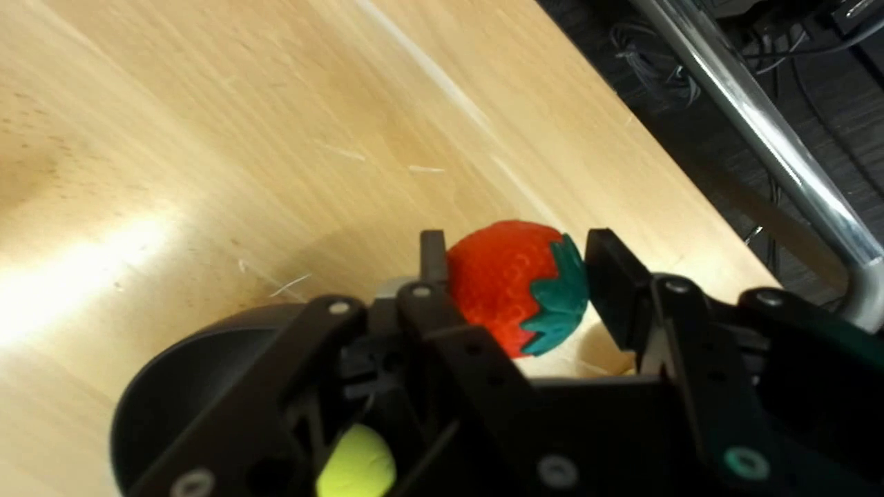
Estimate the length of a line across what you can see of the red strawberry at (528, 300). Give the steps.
Real span ≈ 4.2 cm
Edge pixels: (491, 225), (552, 348)
Span in pixels = √((552 - 491)² + (348 - 225)²) = 137 px
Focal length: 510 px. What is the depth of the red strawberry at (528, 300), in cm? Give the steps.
Depth = focal length · real span / span in pixels = 510 · 4.2 / 137 = 15.6 cm
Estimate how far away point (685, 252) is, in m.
0.277
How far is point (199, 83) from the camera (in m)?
0.256
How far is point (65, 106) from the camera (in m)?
0.260
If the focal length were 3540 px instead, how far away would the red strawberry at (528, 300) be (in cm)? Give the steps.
Depth = focal length · real span / span in pixels = 3540 · 4.2 / 137 = 108.5 cm
